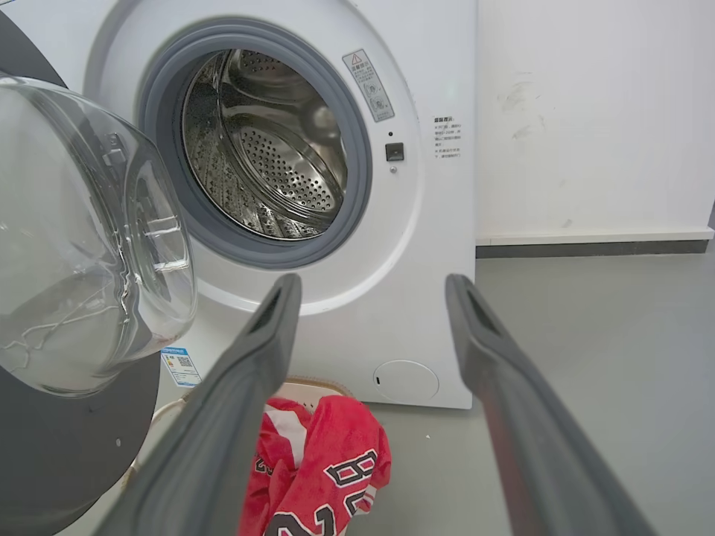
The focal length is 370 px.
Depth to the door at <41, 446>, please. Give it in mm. 252 millimeters.
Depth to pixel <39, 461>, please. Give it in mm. 247 millimeters.
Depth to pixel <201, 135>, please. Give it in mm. 796 millimeters.
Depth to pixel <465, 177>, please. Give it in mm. 434 millimeters.
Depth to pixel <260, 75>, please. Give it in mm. 795 millimeters.
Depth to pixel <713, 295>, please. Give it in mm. 837 millimeters.
